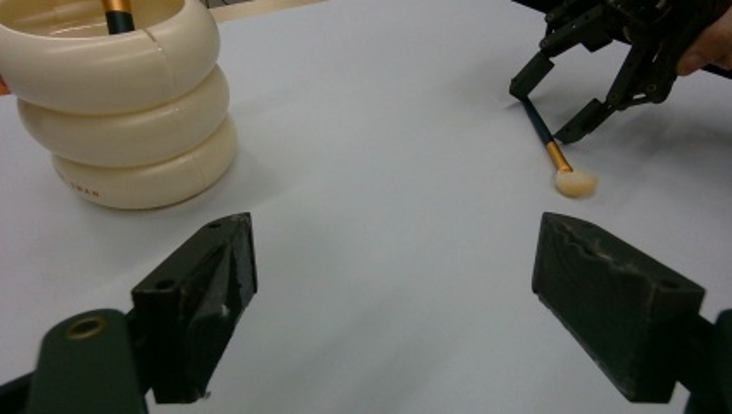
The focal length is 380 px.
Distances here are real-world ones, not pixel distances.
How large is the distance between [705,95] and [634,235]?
0.271 m

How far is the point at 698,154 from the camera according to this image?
12.87 inches

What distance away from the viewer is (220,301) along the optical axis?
0.077 metres

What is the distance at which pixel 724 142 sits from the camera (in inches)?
13.55

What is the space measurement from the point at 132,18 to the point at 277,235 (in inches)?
5.59

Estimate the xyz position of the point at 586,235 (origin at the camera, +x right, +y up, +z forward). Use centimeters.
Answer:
(4.9, -0.6, 8.2)

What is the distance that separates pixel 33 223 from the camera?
0.203m

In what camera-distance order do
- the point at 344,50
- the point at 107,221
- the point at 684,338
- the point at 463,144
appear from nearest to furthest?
the point at 684,338
the point at 107,221
the point at 463,144
the point at 344,50

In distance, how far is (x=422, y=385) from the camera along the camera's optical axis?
0.169 metres

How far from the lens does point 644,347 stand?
2.64 inches

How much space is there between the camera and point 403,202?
24.8 cm

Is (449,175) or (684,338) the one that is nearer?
(684,338)

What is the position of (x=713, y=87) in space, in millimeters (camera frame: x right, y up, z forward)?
(387, 134, 415)

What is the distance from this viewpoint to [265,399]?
157mm

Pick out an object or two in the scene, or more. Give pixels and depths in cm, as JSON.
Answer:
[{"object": "holder", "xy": [130, 111], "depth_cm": 17.4}]

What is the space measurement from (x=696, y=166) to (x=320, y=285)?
335 mm

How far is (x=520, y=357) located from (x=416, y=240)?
0.083 m

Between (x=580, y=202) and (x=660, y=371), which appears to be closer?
(x=660, y=371)
